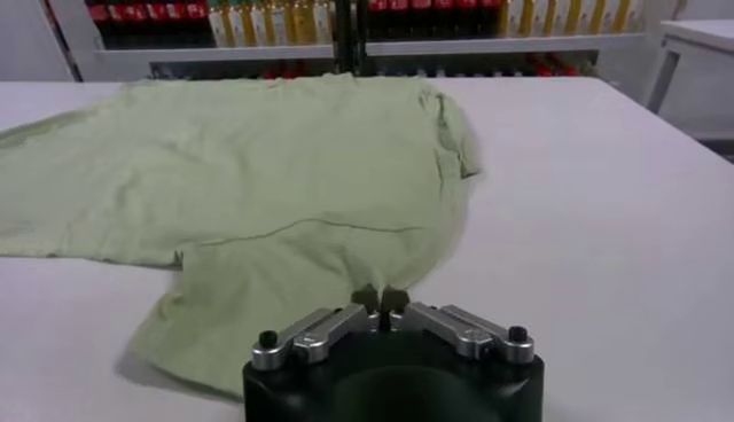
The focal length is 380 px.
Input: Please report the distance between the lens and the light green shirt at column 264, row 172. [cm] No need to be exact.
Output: 38 cm
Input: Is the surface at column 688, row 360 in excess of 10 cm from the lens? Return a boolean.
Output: true
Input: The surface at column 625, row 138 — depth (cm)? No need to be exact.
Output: 42 cm
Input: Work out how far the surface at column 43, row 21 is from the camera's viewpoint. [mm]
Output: 1950 mm
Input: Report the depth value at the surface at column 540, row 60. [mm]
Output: 1428 mm
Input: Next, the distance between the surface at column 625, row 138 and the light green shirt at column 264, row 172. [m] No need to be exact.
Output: 0.40 m
